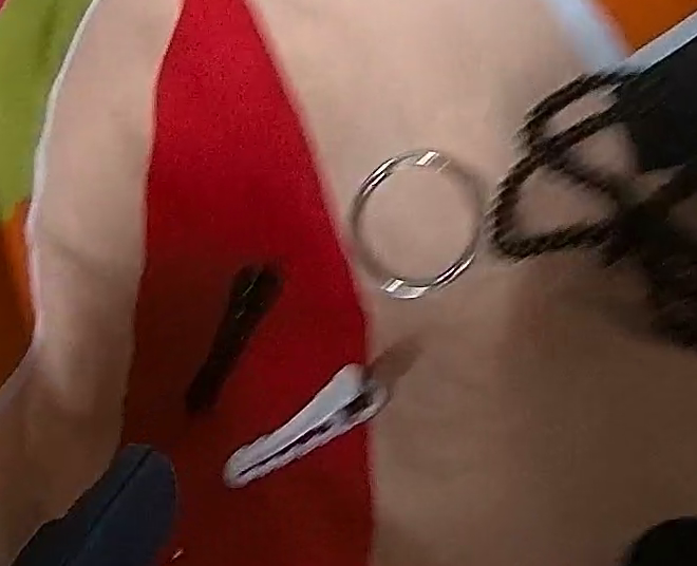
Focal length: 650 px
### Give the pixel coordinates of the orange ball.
There isn't an orange ball in this view.

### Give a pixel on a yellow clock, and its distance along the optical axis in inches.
I can't answer that: there isn't a yellow clock in the photo.

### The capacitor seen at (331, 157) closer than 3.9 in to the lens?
There isn't a capacitor in this view.

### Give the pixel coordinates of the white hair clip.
(304, 430)

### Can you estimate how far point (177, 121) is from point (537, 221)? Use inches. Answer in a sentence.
distance from point (537, 221) to point (177, 121) is roughly 6.1 in

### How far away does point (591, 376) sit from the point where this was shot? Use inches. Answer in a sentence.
The distance between the lens and point (591, 376) is 5.9 in.

